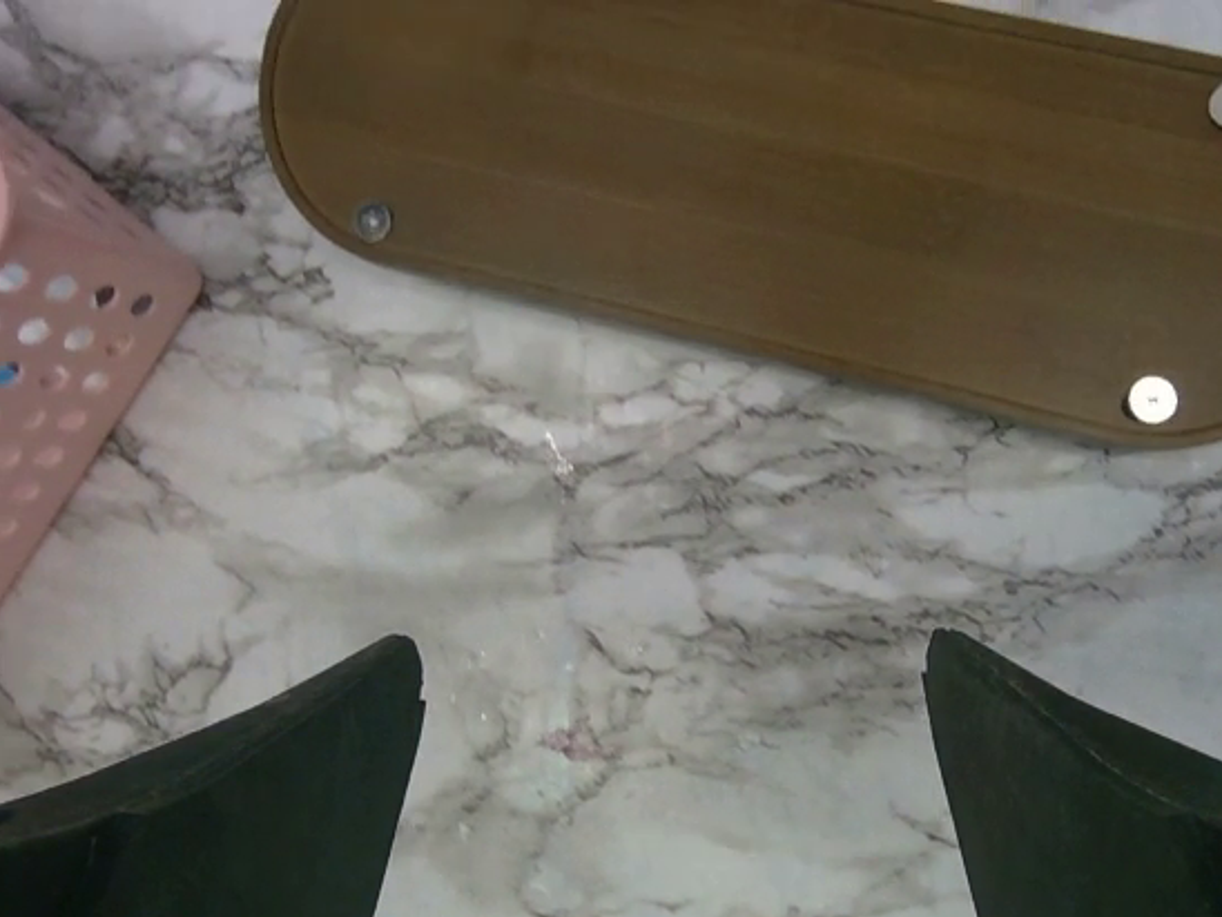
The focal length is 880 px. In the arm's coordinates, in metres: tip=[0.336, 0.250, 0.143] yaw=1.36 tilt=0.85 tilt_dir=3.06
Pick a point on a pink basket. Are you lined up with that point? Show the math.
Pink basket: pixel (88, 288)
Spot straight below the gripper: (752, 591)
Gap right in the image ≈ -0.182 m
Gap up in the image ≈ 0.092 m
Image right, in the arm's axes = (cos(yaw), sin(yaw)) = (cos(1.36), sin(1.36)) = (0.209, 0.978)
Image up, in the arm's axes = (-sin(yaw), cos(yaw)) = (-0.978, 0.209)
Move = gap right × image right + gap up × image up = -0.182 × (0.209, 0.978) + 0.092 × (-0.978, 0.209) = (-0.128, -0.159) m
New position = tip + move = (0.336, 0.250) + (-0.128, -0.159) = (0.208, 0.091) m
Distance to move = √((-0.128)² + (-0.159)²) = 0.204 m
Lined up (within 0.02 m)? 0.204 ≥ 0.02, so no
